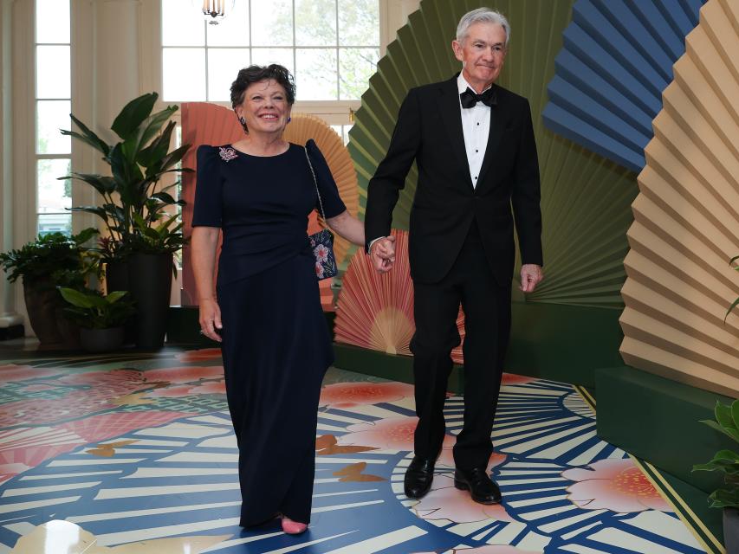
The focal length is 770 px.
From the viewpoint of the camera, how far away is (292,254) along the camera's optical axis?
6.77ft

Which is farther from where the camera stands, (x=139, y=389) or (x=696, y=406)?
(x=139, y=389)

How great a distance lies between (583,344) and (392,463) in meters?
1.58

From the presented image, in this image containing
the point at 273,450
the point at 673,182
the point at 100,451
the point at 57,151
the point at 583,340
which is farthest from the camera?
the point at 57,151

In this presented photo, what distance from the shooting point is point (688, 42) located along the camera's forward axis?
239 centimetres

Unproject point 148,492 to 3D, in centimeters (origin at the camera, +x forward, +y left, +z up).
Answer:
(246, 70, -68)

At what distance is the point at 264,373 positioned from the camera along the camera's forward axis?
2048 mm

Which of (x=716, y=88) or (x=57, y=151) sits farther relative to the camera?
(x=57, y=151)

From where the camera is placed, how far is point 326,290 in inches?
227

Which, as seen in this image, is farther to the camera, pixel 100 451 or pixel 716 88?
pixel 100 451

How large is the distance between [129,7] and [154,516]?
239 inches

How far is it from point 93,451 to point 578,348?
2348 millimetres

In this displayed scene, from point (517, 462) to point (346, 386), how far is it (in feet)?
5.34

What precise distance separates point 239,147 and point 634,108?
189cm

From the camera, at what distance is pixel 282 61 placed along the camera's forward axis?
7625mm

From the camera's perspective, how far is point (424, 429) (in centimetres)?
239

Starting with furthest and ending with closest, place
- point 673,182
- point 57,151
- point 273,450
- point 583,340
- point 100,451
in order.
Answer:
point 57,151 → point 583,340 → point 100,451 → point 673,182 → point 273,450

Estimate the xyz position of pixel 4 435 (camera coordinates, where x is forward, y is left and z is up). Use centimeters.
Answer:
(326, 153, -67)

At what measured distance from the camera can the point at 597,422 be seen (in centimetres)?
292

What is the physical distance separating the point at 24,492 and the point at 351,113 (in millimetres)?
4868

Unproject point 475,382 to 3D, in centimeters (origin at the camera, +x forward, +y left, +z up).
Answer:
(231, -32, -32)

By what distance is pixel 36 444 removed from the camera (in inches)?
122

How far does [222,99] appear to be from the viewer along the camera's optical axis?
7.52m
